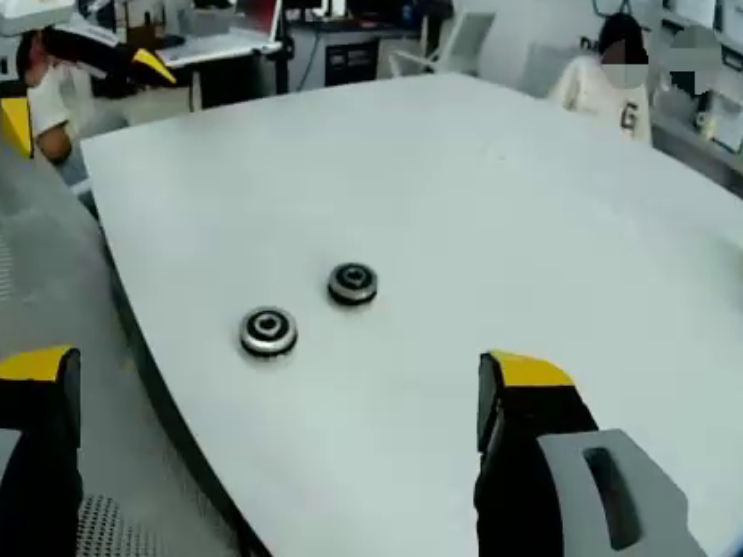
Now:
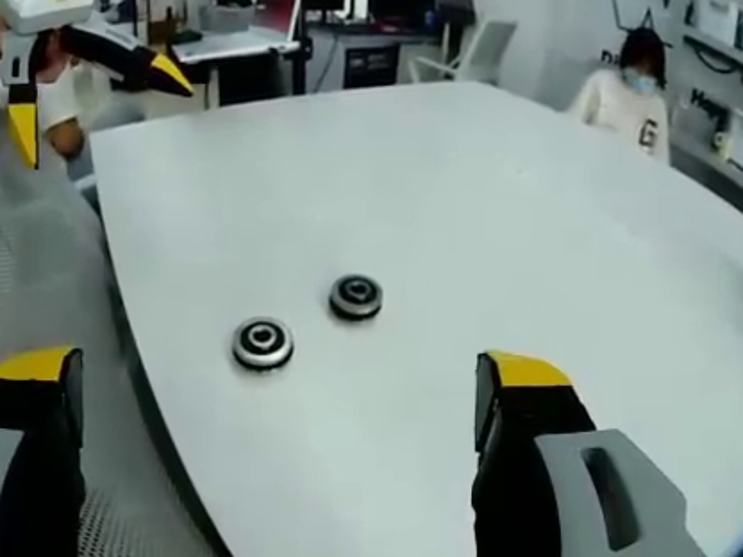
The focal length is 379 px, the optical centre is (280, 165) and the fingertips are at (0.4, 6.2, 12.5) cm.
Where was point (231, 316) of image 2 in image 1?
[236, 306]
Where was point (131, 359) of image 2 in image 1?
[138, 354]
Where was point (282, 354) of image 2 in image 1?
[286, 341]
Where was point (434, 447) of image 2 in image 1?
[437, 429]
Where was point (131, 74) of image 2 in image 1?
[113, 71]
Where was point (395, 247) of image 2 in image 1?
[387, 236]
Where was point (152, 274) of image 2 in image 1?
[154, 268]
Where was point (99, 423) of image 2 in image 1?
[100, 421]
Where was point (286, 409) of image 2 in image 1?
[292, 397]
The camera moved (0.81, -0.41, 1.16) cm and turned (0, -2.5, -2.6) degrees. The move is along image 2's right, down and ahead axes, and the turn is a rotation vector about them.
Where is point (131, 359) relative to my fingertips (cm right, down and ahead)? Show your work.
Match in image 1: (138, 354)
Lens distortion: too large to triangulate
Estimated depth ≈ 25.0 cm
Right of the camera ≈ -11.6 cm
Down from the camera ≈ 15.1 cm
From the fingertips = (right, down, depth) - fingertips = (-11.6, 15.1, 25.0) - (0.4, 6.2, 12.5) = (-12.0, 8.9, 12.5) cm
Between the fingers? no
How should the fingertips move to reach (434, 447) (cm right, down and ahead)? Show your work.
Match in image 1: (437, 429)
Lens distortion: too large to triangulate
Estimated depth ≈ 17.3 cm
Right of the camera ≈ 9.6 cm
Down from the camera ≈ 17.5 cm
From the fingertips = (right, down, depth) - fingertips = (9.6, 17.5, 17.3) - (0.4, 6.2, 12.5) = (9.2, 11.3, 4.8) cm
Between the fingers? no
